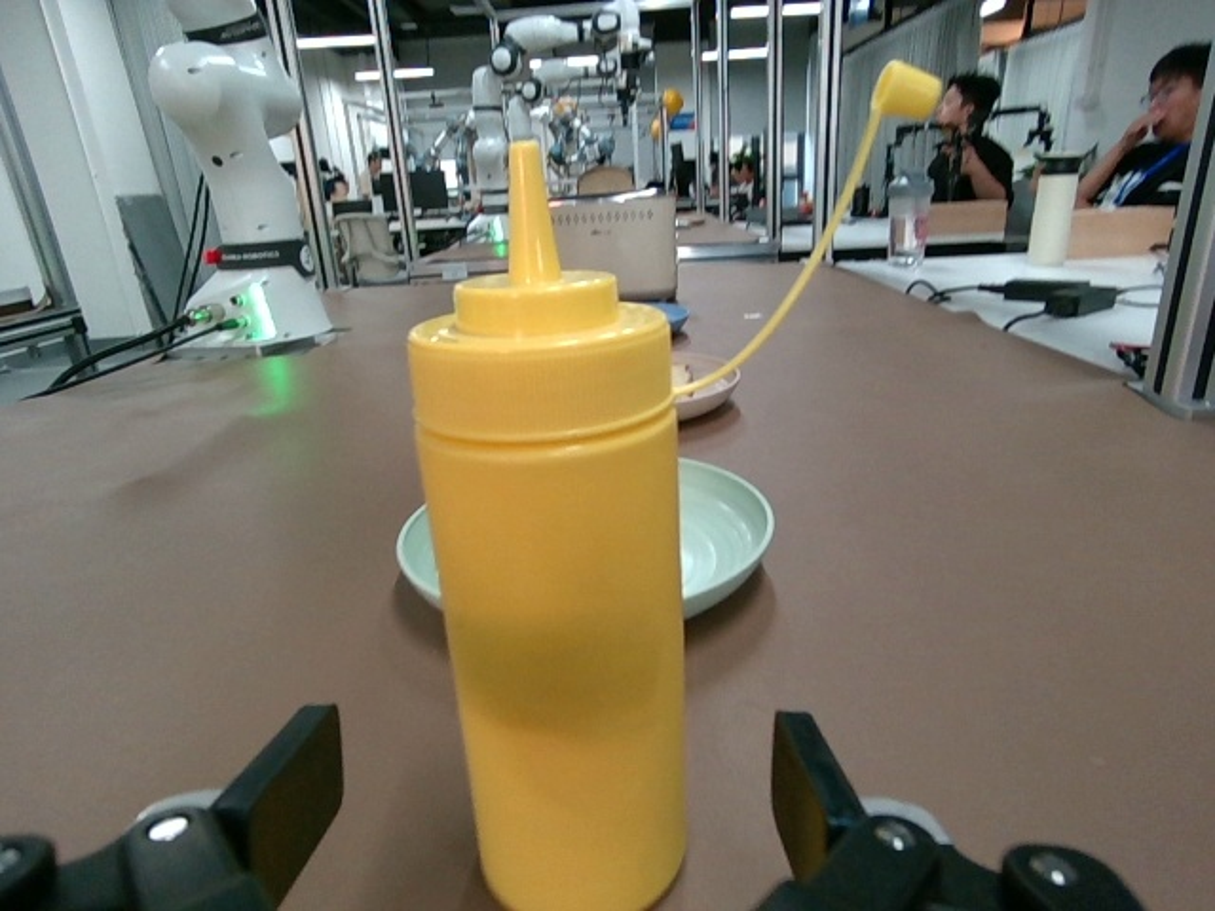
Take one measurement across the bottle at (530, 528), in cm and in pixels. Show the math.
True span ~ 5.7 cm
Edges: (433, 536), (679, 517)
Span in pixels = sqrt((679 - 433)**2 + (536 - 517)**2) = 247 px
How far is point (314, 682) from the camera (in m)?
0.313
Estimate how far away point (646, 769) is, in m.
0.187
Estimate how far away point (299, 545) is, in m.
0.443
